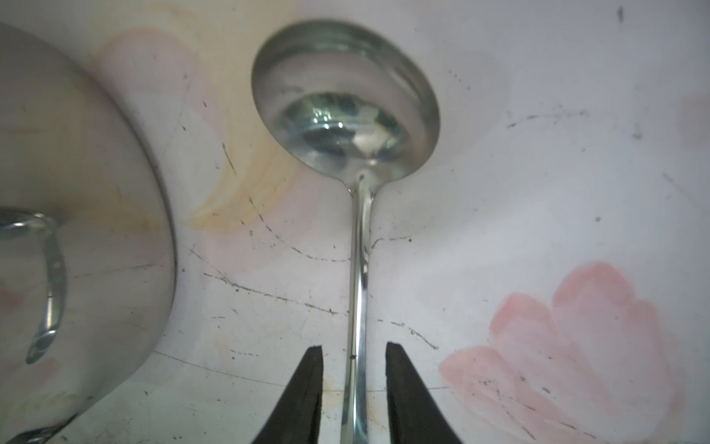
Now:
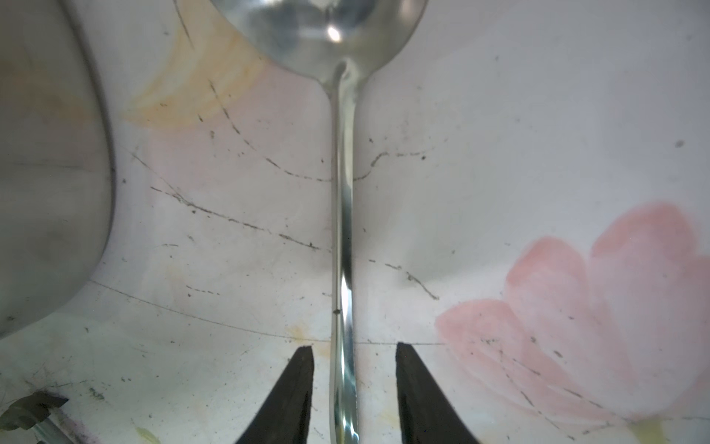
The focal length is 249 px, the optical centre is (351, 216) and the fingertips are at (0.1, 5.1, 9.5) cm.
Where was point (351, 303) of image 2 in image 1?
[363, 350]
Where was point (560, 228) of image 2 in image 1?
[524, 285]
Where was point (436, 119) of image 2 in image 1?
[416, 213]
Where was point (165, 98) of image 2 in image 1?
[215, 210]
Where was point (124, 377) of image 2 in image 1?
[175, 435]
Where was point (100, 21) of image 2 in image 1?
[171, 162]
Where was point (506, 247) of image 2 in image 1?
[485, 303]
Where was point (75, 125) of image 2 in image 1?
[153, 237]
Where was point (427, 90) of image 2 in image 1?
[406, 194]
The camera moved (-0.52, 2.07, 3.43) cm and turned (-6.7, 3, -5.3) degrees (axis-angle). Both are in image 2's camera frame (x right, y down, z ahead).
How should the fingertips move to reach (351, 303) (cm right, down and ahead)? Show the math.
Same point in image 1: (363, 350)
Lens distortion: small, but non-square pixels can throw off triangulation
Depth by eye ≈ 12.4 cm
Right of the camera ≈ 0.0 cm
Down from the camera ≈ 4.0 cm
From the fingertips = (right, down, depth) - fingertips = (0.0, 4.0, 12.4) - (0.1, 5.1, 9.5) = (-0.1, -1.1, 2.9) cm
Is that point where the fingertips would close? no
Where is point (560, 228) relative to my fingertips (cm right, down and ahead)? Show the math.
Same point in image 1: (524, 285)
Lens distortion: small
Corrected for the turn = (524, 285) rotated by (6.7, -3, 5.3) degrees = (496, 267)
Disparity in x = 496 - 560 = -64 px
Pixels from centre = 496 - 351 = 145 px
Depth = (focal length × move right - pixels from centre × move ahead) / disparity = (249 × (-0.52) - 145 × 3.43) / (-64) = (-129.48 - 497.35) / (-64) = -626.83 / (-64) = 9.8 cm
Right of the camera = (x - centre x) × depth / focal length = (560 - 351) × 9.8 / 249 = 8.2 cm
Down from the camera = (y - centre y) × depth / focal length = (228 - 216) × 9.8 / 249 = 0.5 cm
From the fingertips = (right, down, depth) - fingertips = (8.2, 0.5, 9.8) - (0.1, 5.1, 9.5) = (8.1, -4.6, 0.3) cm
Is that point where the fingertips would close? no
